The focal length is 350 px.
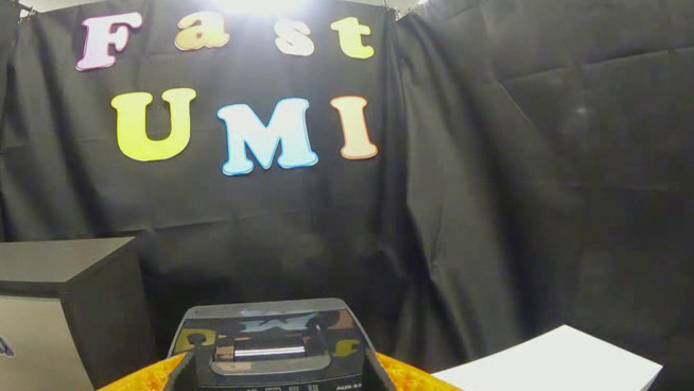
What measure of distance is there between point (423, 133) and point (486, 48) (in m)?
0.472

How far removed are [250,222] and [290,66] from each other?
750 mm

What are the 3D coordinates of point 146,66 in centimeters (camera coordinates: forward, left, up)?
(114.7, 77.1, 62.4)

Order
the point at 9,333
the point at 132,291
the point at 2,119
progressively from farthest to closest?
the point at 2,119
the point at 132,291
the point at 9,333

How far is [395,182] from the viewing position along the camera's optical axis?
1.436 metres

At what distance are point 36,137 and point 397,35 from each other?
5.360 ft

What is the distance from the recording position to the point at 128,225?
106.9cm

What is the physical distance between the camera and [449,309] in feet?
3.788

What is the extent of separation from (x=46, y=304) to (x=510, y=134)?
4.041 ft

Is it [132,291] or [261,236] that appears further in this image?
[261,236]

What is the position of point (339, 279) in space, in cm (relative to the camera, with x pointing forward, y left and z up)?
(134.8, 2.5, -38.3)

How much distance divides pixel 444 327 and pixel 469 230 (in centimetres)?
44.6

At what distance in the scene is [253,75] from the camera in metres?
1.287

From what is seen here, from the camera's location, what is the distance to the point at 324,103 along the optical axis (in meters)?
1.378

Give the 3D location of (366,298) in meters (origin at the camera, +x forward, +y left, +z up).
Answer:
(1.416, -0.094, -0.492)

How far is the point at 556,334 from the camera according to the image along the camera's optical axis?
72.6 cm

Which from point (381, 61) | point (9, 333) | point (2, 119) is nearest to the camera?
point (9, 333)

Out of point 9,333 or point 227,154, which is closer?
point 9,333

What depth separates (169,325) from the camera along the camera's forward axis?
1085 mm

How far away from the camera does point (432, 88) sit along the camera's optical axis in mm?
1345

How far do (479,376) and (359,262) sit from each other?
830 millimetres

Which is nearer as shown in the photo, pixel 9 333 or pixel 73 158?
pixel 9 333

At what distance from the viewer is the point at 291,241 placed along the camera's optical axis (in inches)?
50.13
